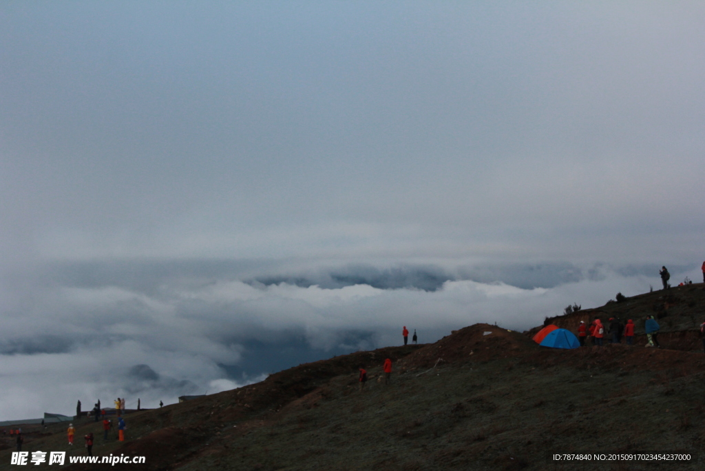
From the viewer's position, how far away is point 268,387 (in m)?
42.2

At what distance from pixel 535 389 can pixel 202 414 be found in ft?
80.7

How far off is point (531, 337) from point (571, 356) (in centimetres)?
1375

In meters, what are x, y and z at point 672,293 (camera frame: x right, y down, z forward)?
(27.23, 4.91, 46.66)

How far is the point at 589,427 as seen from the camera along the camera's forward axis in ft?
60.4

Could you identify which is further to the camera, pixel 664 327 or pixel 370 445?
pixel 664 327

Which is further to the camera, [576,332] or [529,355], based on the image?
[576,332]

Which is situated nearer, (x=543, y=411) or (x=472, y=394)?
(x=543, y=411)

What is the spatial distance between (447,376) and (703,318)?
64.2 feet

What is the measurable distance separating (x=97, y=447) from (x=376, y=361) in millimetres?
23238

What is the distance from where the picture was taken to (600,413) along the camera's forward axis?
63.7 ft

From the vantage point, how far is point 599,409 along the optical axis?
1998 centimetres

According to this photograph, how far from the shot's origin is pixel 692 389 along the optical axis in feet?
62.8

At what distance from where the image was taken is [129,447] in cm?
2986

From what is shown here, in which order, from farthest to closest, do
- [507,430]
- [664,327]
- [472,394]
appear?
[664,327] > [472,394] > [507,430]

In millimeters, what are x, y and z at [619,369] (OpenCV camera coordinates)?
(12330, 6189, 25312)

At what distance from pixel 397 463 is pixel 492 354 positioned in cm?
1543

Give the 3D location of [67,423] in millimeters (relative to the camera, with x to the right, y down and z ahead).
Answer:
(-34626, 22805, 66625)

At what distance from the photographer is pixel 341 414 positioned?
31.5 meters

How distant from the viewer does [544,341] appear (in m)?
33.0

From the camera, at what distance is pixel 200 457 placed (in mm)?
28438

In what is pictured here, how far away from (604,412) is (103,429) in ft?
115

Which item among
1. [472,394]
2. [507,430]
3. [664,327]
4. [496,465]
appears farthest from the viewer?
[664,327]
